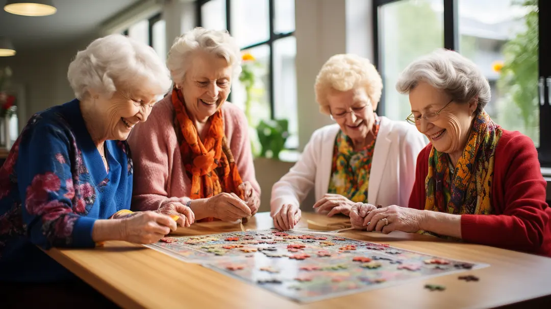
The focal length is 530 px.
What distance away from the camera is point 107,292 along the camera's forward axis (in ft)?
4.58

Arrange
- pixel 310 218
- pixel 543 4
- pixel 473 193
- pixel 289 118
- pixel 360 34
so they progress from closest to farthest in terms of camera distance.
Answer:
1. pixel 473 193
2. pixel 310 218
3. pixel 543 4
4. pixel 360 34
5. pixel 289 118

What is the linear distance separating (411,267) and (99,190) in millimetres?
1257

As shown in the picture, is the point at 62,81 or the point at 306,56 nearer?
the point at 306,56

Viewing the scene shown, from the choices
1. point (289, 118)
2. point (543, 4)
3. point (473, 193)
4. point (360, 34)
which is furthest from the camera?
point (289, 118)

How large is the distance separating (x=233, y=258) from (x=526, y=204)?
1054 mm

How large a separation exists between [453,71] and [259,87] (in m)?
3.68

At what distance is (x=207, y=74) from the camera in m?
2.64

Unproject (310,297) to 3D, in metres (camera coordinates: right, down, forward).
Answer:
(0.08, 0.33, 1.21)

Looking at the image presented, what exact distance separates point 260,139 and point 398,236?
289 centimetres

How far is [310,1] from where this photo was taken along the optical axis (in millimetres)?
4332

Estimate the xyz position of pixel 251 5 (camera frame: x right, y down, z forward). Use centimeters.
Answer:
(-27, -172, 611)

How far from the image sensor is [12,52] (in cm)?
589

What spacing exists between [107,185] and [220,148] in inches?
30.0

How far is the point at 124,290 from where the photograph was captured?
4.33 ft

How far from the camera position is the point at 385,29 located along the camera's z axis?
4.25 metres

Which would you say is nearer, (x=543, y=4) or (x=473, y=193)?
(x=473, y=193)

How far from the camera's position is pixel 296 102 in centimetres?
467

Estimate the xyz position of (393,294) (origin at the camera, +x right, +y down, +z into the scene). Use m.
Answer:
(0.28, 0.33, 1.24)

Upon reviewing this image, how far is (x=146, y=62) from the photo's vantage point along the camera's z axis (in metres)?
2.05

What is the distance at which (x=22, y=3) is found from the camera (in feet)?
18.6

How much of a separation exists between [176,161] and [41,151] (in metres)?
0.83

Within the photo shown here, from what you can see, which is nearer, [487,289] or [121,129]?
[487,289]
